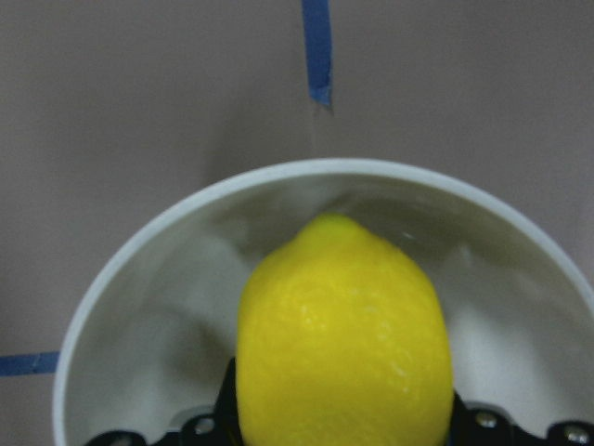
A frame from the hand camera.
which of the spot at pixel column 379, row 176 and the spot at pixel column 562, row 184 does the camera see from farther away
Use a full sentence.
Given the spot at pixel column 379, row 176 and the spot at pixel column 562, row 184, the farther one from the lens is the spot at pixel column 562, row 184.
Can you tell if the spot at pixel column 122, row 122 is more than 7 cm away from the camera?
Yes
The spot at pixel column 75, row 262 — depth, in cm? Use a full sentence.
The camera is separated from the spot at pixel column 75, row 262 by 18.0 cm.
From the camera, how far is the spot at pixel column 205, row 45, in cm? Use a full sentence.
The estimated depth of the spot at pixel column 205, row 45 from the camera is 16.0 cm.
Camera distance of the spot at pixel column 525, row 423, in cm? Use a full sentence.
Measured from the camera, the spot at pixel column 525, row 423 is 15.8 cm away.
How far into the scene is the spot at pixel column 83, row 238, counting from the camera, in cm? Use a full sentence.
Along the camera's viewing axis, the spot at pixel column 83, row 238 is 17.7 cm out.
